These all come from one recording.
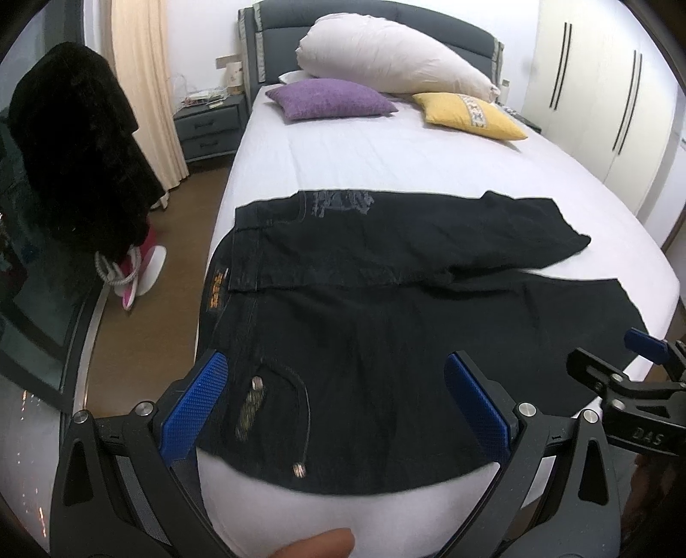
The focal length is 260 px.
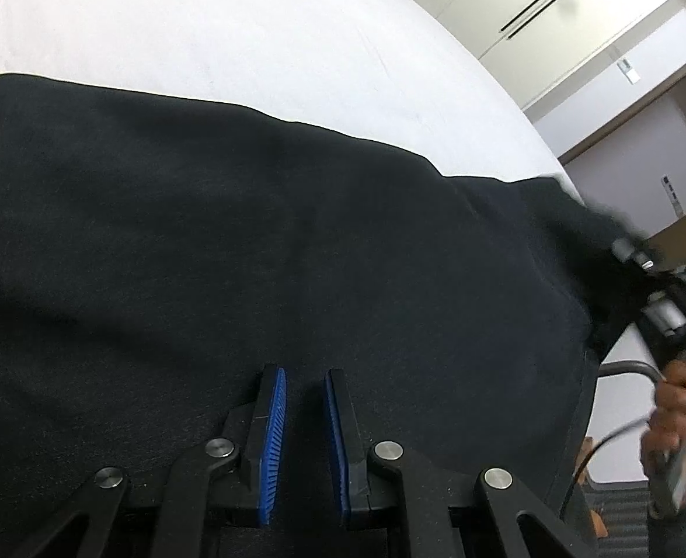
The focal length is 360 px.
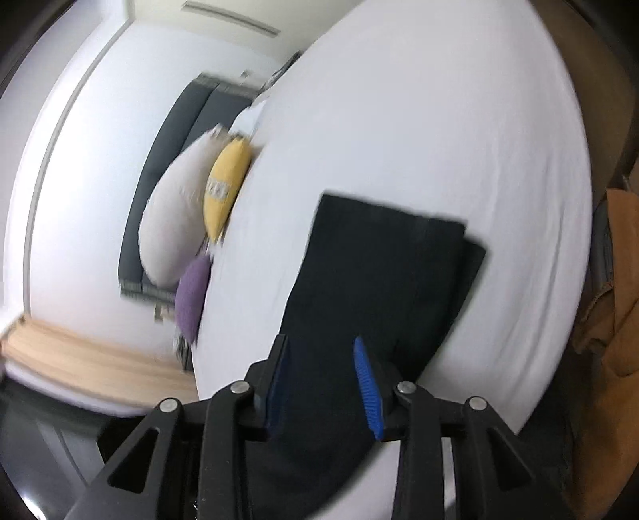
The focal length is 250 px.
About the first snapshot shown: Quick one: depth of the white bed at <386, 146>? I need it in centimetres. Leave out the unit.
72.1
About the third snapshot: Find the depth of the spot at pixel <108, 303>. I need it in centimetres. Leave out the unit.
208.4
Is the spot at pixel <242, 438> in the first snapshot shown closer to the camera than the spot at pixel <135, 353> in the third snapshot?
Yes
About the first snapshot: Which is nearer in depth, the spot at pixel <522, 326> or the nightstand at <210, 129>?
spot at pixel <522, 326>
